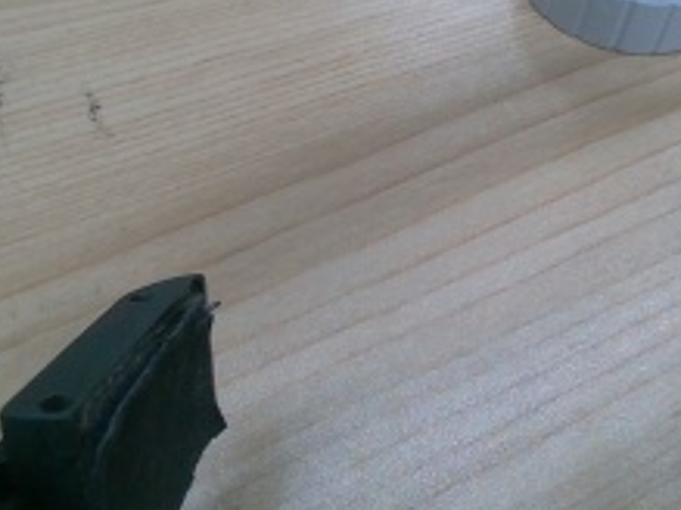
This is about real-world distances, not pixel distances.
Q: Give an estimate of the distance between pixel (x=635, y=247) and pixel (x=377, y=91).
A: Around 7.1 centimetres
Q: Please compute the straight-line distance between pixel (x=141, y=237) and pixel (x=82, y=237).
A: Around 1.2 centimetres
Q: I want to know how far pixel (x=611, y=489) is from the camera.
A: Around 11.7 centimetres
Q: Measure pixel (x=35, y=268) to pixel (x=654, y=368), straight line.
A: Around 12.7 centimetres
Q: Pixel (x=654, y=368) or pixel (x=377, y=91): which one is nearer the camera?
A: Pixel (x=654, y=368)
Q: How far is pixel (x=635, y=247) from where the picture was taken?
A: Around 14.2 centimetres
Q: depth from camera for pixel (x=141, y=237)
A: Around 14.7 centimetres
